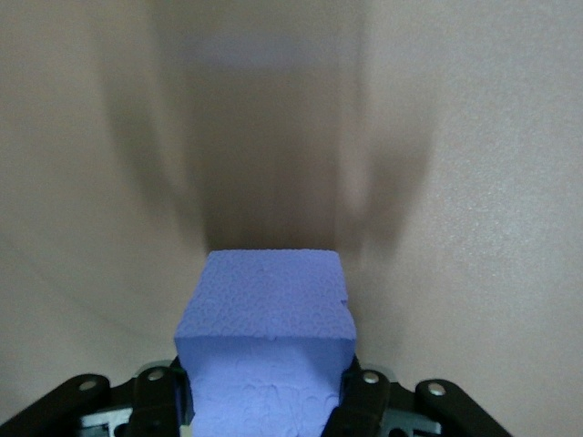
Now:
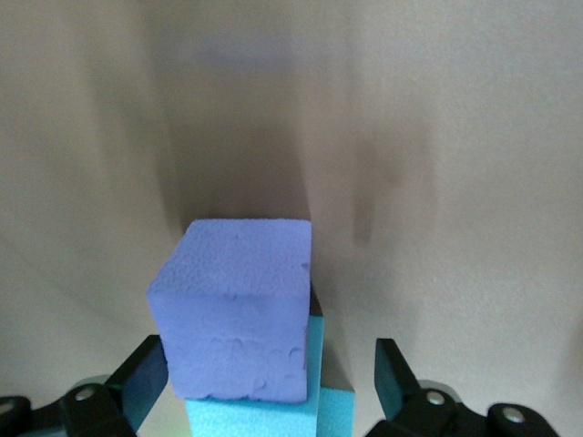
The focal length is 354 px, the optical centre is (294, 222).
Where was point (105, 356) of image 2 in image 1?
[118, 373]
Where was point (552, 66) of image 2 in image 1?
out of view
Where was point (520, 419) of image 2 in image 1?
on the gripper
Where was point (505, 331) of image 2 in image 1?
[530, 368]
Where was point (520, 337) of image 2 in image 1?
[546, 374]
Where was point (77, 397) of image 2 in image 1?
on the gripper
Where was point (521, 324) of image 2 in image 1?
[547, 361]
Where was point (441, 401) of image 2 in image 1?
on the gripper
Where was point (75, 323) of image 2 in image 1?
[90, 340]
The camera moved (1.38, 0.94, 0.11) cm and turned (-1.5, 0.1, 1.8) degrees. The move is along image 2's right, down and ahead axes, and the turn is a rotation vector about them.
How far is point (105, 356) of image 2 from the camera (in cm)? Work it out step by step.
In image 1: (118, 373)
Lens distortion: small
With the camera's turn undone = (118, 373) rotated by (1.5, -0.1, -1.8) degrees = (124, 368)
Parallax in x = 124 - 105 = 19 px
Pixels from centre = 124 - 294 = -170 px
Depth = (focal length * move right - pixels from centre * move ahead) / parallax = (354 * 1.38 - (-170) * 0.11) / 19 = (488.52 - (-18.7)) / 19 = 507.22 / 19 = 26.7 cm
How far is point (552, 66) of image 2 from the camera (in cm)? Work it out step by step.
In image 1: out of view, so can't triangulate
Depth by eye ≈ 12.1 cm
